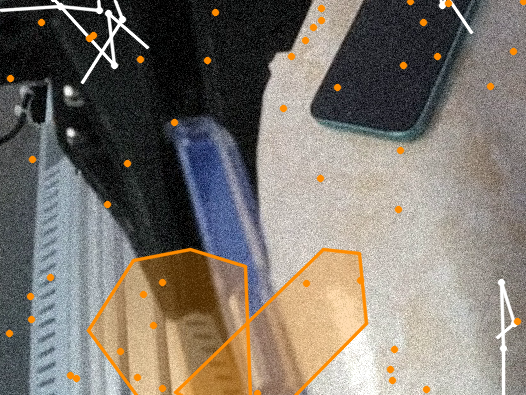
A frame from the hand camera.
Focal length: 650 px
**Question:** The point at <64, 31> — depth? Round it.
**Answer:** 14 centimetres

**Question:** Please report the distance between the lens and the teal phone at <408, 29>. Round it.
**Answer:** 35 centimetres

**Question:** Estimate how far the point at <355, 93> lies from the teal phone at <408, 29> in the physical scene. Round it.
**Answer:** 5 centimetres

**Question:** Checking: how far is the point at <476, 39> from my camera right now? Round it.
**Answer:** 33 centimetres

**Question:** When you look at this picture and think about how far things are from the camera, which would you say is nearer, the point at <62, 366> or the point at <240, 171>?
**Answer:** The point at <240, 171>

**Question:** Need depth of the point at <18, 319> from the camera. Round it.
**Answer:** 45 centimetres

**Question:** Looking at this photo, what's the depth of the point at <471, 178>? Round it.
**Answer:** 30 centimetres

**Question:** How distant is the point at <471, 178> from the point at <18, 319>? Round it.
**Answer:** 33 centimetres

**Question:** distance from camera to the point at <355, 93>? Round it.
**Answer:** 35 centimetres

